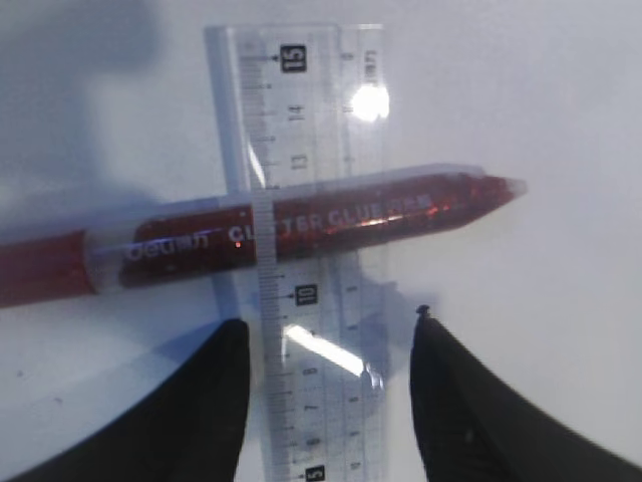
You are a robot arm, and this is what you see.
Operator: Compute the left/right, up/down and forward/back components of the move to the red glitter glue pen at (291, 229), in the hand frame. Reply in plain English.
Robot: 0.9 centimetres left, 3.4 centimetres up and 0.3 centimetres back in the gripper frame.
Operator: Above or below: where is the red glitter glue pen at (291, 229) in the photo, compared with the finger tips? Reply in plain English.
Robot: The red glitter glue pen at (291, 229) appears above the finger tips in the photo.
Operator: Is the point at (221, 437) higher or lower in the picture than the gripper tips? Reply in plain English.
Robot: The point at (221, 437) is lower in the picture.
